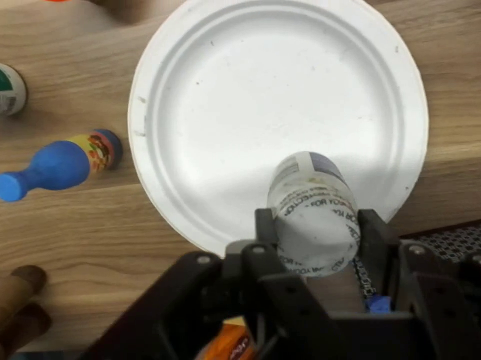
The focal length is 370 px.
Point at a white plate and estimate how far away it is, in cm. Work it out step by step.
Pixel: (275, 78)
Opposite edges: (129, 127), (427, 127)
Apparent size = 427 - 129 = 298 px
True size ≈ 21.5 cm
Depth = focal length * true size / apparent size = 370 * 21.5 / 298 = 26.7 cm
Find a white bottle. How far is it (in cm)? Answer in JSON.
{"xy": [311, 200], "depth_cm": 16.1}
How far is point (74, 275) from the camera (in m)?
0.355
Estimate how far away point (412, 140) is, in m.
0.257
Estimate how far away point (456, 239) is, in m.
0.265
